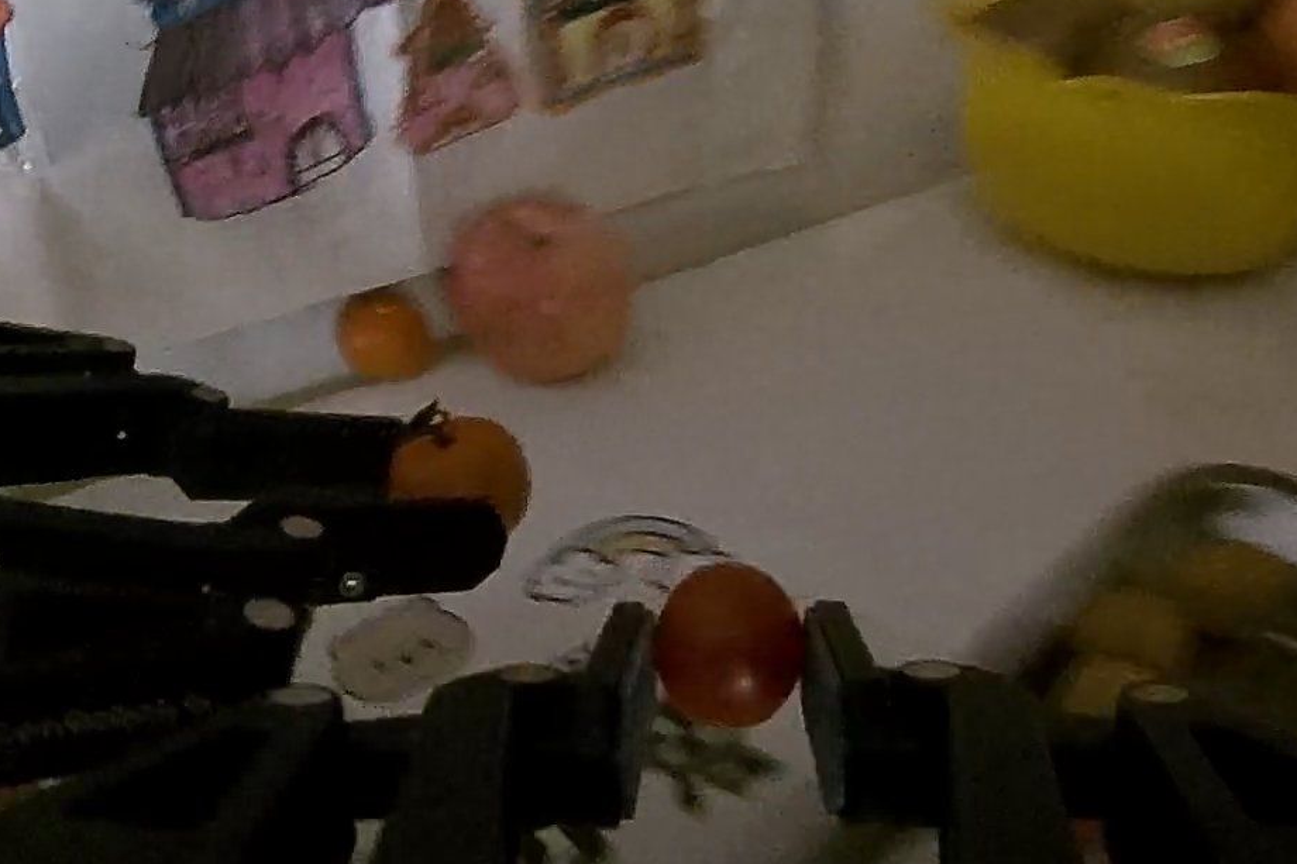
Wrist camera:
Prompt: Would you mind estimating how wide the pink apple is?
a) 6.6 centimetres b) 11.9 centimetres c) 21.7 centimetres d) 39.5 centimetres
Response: a) 6.6 centimetres

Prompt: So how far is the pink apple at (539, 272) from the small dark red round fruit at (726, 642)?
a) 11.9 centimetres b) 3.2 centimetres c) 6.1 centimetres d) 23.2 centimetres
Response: d) 23.2 centimetres

